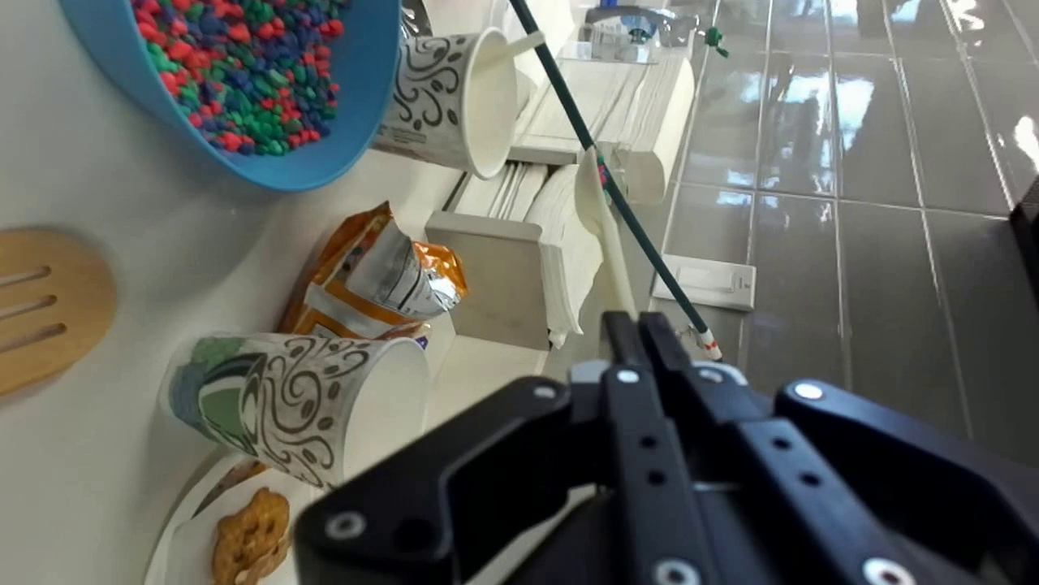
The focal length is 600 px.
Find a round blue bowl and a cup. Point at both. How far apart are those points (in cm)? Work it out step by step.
Round blue bowl: pixel (297, 171), depth ≈ 28.7 cm
Cup: pixel (308, 400), depth ≈ 26.7 cm
Offset in the image plane ≈ 10.7 cm
Depth offset = 28.7 - 26.7 = 2.0 cm
Distance = √(offset in the image plane² + depth offset²) = √(10.7² + 2.0²) = 10.9 cm
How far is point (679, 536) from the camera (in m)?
0.074
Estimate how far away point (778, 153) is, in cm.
89.1
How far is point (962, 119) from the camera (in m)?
0.912
